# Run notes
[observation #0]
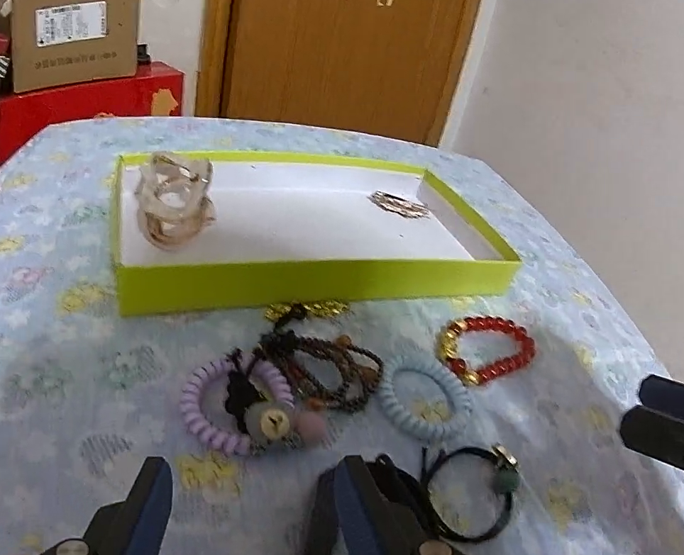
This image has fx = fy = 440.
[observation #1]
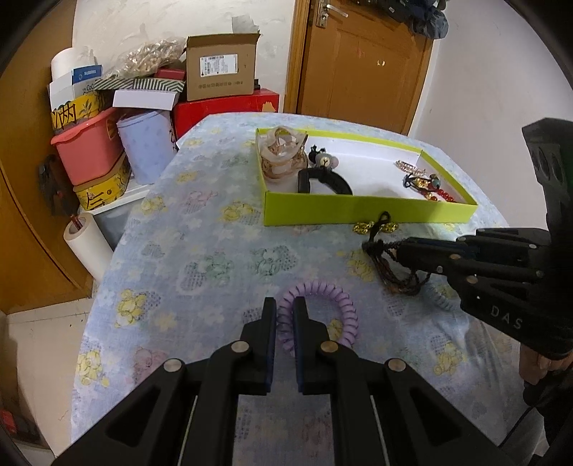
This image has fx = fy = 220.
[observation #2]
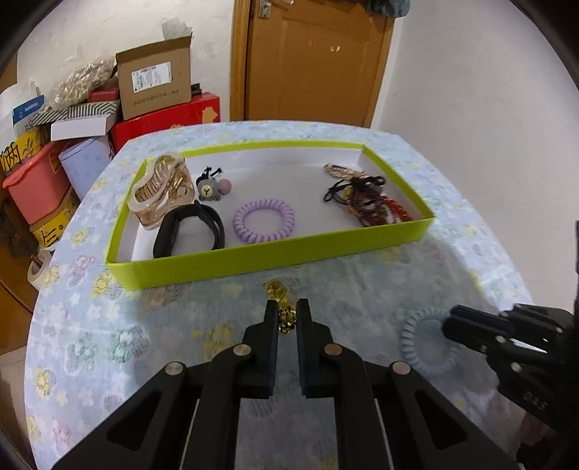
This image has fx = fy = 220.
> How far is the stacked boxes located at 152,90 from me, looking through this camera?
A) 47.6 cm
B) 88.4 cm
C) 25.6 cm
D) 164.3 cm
A
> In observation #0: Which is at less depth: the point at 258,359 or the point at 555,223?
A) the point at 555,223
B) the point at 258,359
B
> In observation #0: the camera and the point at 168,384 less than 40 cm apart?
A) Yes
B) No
A
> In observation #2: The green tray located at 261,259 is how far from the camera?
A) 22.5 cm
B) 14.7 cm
B
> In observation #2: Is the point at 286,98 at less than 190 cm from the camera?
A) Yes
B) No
A
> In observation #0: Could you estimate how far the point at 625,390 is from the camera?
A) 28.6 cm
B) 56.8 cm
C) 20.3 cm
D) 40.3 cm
A
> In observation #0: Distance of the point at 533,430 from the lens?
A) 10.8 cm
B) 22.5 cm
B
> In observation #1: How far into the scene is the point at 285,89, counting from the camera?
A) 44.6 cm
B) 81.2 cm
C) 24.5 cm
B
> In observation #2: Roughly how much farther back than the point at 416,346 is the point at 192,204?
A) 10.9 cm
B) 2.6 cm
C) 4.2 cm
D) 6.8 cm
C
